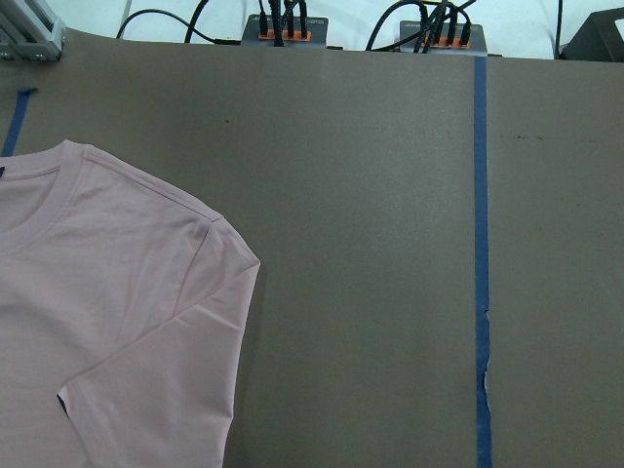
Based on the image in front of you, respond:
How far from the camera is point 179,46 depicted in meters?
0.412

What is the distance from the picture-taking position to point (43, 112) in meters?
0.397

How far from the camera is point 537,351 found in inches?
12.84

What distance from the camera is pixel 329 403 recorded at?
32.1 cm

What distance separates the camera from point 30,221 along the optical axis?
0.367 metres

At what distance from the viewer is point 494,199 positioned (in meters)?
0.361

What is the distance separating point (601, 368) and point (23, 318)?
430mm

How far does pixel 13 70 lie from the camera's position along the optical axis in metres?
0.409

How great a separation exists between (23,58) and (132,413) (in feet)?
1.078

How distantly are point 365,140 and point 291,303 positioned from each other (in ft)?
0.490

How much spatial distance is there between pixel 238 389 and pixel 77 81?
0.306 metres

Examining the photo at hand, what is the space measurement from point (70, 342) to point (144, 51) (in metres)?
0.261

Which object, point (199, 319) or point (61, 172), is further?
point (61, 172)

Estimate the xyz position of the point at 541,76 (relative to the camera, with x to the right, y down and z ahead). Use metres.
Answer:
(0.198, -0.136, 0.391)

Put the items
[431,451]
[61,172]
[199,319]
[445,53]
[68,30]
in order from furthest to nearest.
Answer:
[445,53] > [68,30] > [61,172] > [199,319] > [431,451]

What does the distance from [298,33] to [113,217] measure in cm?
28.3

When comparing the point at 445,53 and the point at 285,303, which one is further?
the point at 445,53

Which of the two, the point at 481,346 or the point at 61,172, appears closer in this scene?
the point at 481,346

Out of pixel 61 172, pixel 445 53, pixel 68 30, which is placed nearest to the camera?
pixel 61 172

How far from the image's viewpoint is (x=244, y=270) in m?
0.350

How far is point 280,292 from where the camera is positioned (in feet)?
1.132

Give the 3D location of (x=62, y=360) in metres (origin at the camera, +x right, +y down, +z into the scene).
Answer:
(-0.186, 0.095, 0.335)

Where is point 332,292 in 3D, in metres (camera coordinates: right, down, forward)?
(0.015, 0.046, 0.344)
